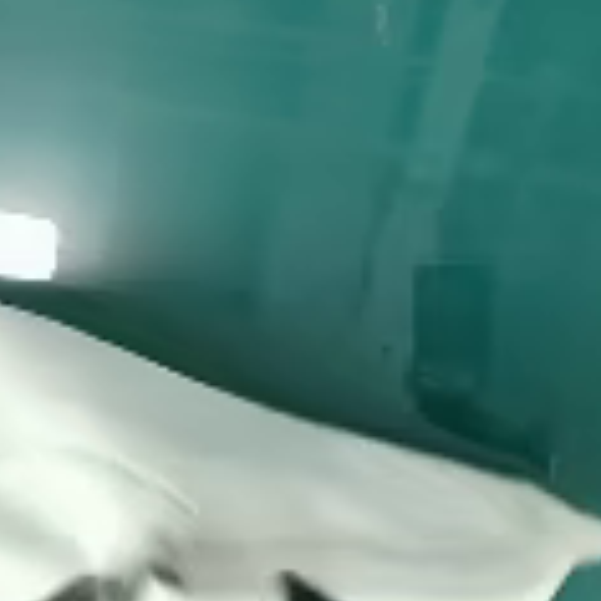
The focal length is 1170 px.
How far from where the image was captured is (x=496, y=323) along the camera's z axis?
0.328 meters

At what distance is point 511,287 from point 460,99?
5.2cm

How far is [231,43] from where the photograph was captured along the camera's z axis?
0.326 meters

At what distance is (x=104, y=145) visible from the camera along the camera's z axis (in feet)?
1.075

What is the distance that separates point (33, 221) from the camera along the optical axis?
32.6 centimetres

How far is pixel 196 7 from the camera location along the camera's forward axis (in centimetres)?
32.5

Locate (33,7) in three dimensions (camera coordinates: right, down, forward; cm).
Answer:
(-7.3, -8.0, 32.3)

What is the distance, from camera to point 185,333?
32.8 cm

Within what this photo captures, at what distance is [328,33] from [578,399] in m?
0.119

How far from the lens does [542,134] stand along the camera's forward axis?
1.074ft

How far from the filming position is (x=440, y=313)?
0.328 meters

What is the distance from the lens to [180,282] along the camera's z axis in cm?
32.8

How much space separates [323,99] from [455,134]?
0.036 meters

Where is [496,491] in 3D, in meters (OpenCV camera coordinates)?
(0.051, 0.050, 0.311)

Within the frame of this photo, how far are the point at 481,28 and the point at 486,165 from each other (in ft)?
0.115

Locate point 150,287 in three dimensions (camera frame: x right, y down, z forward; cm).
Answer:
(-4.2, -0.4, 32.8)

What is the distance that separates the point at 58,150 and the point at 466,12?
0.373ft

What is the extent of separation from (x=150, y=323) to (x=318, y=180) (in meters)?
0.060
